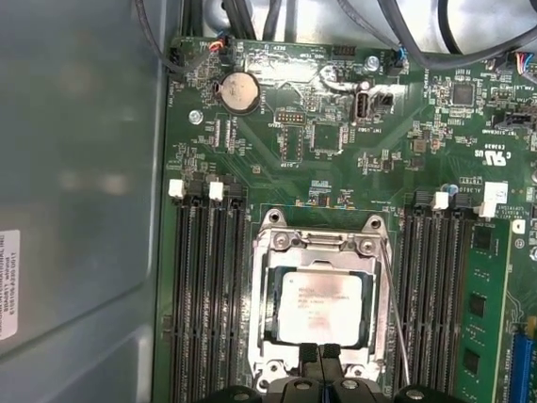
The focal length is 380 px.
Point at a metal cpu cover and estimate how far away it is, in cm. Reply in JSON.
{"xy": [321, 286], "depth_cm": 19.9}
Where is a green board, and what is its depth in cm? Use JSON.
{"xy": [332, 172], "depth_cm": 20.6}
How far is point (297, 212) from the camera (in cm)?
20.6
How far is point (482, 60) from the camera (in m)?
0.20
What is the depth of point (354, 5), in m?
0.22
